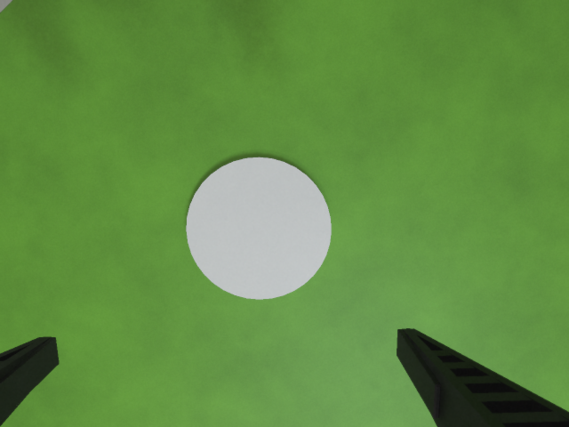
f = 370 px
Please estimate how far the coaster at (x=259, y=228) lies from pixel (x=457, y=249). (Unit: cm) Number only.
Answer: 13.8
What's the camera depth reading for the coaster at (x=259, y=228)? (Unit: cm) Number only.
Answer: 24.6
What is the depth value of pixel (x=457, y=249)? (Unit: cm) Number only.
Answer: 25.3
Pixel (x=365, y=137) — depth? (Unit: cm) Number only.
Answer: 24.0
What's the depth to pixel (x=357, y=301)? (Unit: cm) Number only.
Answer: 25.9
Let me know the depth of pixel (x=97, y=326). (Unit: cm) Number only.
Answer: 26.2
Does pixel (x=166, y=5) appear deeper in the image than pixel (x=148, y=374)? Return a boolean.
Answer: false
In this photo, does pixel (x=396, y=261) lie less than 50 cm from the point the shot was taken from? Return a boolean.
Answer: true
